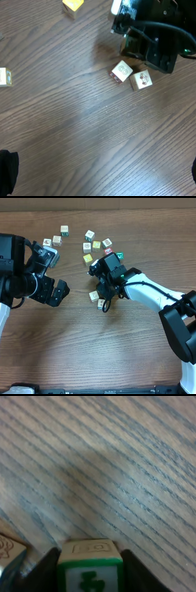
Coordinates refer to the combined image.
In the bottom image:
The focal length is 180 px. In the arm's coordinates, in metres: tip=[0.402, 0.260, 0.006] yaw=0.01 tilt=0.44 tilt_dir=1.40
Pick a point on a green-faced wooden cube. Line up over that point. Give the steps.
Green-faced wooden cube: pixel (88, 556)
Spot straight below the gripper: (94, 558)
Gap right in the picture ≈ -0.004 m
Gap up in the picture ≈ 0.007 m
Picture right, in the arm's axes = (cos(yaw), sin(yaw)) = (cos(0.01), sin(0.01)) = (1.000, 0.010)
Picture up, in the arm's axes = (-sin(yaw), cos(yaw)) = (-0.010, 1.000)
Move = gap right * picture right + gap up * picture up = -0.004 * (1.000, 0.010) + 0.007 * (-0.010, 1.000) = (-0.004, 0.007) m
Goal = tip + move = (0.402, 0.260) + (-0.004, 0.007) = (0.398, 0.267) m
Distance to move = sqrt((-0.004)^2 + 0.007^2) = 0.008 m
Lined up already (within 0.02 m)? 0.008 < 0.02, so yes
